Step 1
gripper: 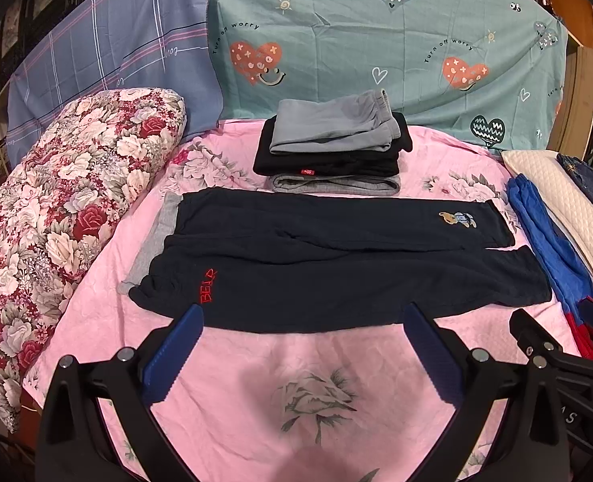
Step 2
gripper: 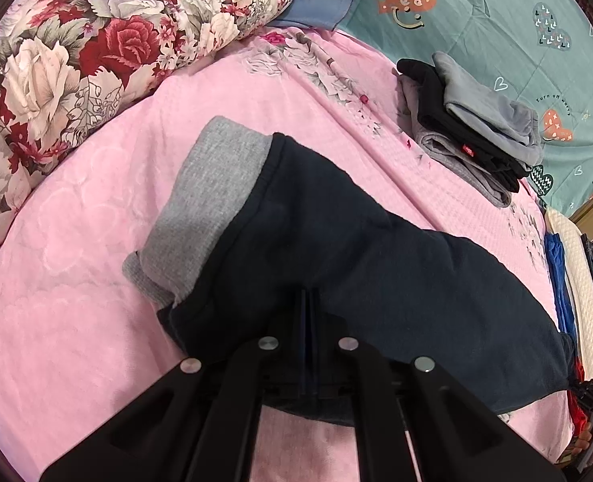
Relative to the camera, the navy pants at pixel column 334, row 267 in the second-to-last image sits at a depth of thirty-two centimetres.
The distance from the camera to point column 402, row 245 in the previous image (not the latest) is thirty-four centimetres.
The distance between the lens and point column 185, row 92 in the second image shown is nineteen centimetres.
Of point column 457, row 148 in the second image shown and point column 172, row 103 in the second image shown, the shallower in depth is point column 172, row 103 in the second image shown.
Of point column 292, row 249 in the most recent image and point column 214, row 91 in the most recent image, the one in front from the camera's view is point column 292, row 249 in the most recent image.
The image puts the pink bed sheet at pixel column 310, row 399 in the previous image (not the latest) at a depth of twenty-one centimetres.
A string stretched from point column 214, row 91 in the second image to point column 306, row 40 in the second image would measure twenty-five centimetres.
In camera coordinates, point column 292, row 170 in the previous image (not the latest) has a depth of forty-one centimetres.
